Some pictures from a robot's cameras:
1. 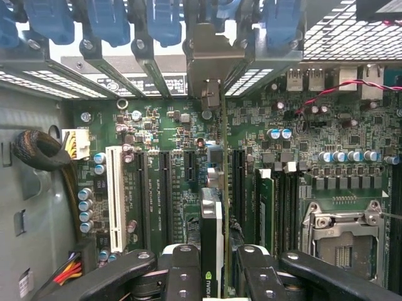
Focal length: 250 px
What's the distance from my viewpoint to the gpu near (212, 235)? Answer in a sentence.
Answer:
I'd say 12.5 cm.
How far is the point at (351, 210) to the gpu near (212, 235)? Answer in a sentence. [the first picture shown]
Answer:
They're about 16.0 cm apart.
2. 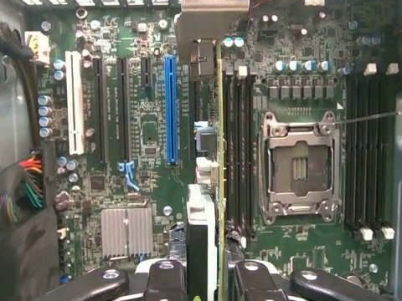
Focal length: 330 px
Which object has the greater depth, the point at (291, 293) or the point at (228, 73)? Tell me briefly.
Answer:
The point at (228, 73).
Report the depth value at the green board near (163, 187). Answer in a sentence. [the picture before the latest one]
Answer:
Its depth is about 20.8 cm.
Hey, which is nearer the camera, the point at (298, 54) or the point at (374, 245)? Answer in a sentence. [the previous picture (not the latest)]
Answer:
The point at (298, 54) is the nearer one.
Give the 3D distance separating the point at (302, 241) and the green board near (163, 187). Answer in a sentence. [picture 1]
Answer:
That's roughly 13.1 cm.
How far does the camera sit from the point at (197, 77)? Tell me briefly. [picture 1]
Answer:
Roughly 12.8 cm.
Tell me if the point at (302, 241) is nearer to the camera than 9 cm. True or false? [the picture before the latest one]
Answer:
False
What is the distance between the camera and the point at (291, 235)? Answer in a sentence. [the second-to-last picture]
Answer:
It's roughly 21.6 cm from the lens.
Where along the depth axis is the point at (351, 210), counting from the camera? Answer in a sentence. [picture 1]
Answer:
It's roughly 21.9 cm from the lens.
